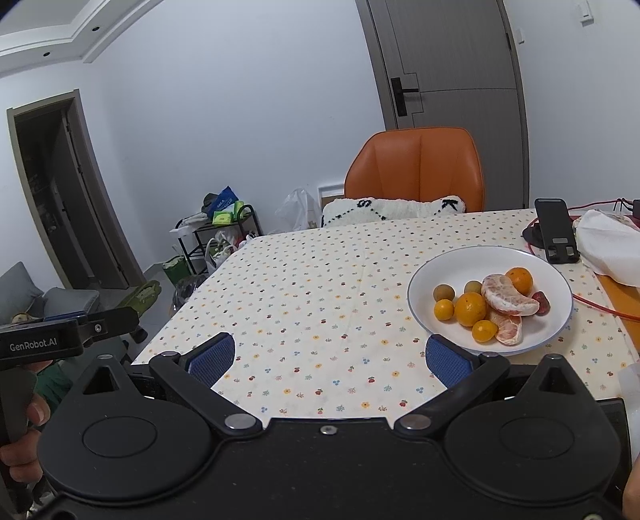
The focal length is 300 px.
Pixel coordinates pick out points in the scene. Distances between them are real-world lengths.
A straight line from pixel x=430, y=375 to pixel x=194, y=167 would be 226 cm long.
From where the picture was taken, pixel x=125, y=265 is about 246 cm away.
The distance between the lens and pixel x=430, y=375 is 28 cm.
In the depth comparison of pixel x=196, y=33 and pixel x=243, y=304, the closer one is pixel x=243, y=304.
